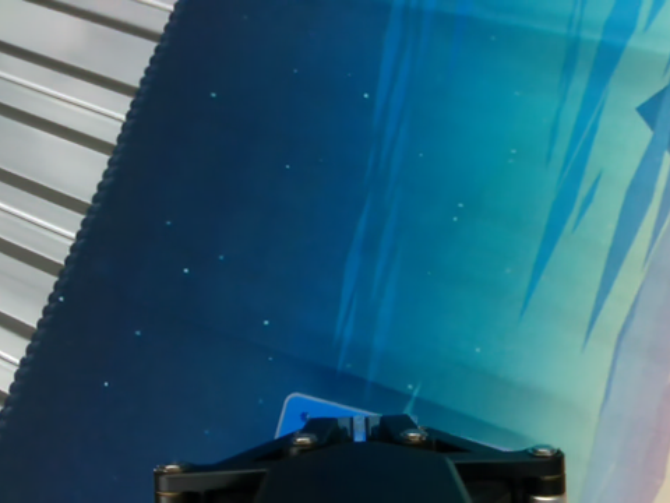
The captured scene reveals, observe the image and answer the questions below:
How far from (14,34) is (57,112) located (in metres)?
0.073

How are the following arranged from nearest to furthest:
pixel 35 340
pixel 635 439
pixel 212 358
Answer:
pixel 635 439 → pixel 212 358 → pixel 35 340

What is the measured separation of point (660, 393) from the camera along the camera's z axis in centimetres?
31.0

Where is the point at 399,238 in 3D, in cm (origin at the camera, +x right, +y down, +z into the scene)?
(3.7, -0.8, 35.5)

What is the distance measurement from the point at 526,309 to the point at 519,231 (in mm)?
43

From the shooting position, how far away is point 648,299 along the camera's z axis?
32.1 cm

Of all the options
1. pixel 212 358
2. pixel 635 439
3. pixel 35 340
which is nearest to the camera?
pixel 635 439

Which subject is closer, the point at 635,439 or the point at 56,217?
the point at 635,439

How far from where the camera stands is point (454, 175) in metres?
0.357

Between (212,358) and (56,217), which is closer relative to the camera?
(212,358)

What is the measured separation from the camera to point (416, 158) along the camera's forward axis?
36.4 cm

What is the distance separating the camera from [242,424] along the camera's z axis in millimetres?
347

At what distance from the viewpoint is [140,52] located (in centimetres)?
41.9

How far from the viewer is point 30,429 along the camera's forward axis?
37.0 centimetres

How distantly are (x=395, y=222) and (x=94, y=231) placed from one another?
0.184 meters

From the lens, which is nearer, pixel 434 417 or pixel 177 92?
pixel 434 417

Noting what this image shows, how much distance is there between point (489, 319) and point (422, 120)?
12.2 cm

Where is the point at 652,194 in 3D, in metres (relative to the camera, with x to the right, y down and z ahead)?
(0.171, -0.030, 0.333)

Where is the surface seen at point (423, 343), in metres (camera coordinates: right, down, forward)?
(0.048, 0.049, 0.338)

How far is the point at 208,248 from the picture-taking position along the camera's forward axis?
376 mm

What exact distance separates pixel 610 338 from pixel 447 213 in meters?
0.109

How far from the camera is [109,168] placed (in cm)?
40.2

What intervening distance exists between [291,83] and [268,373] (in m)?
0.176
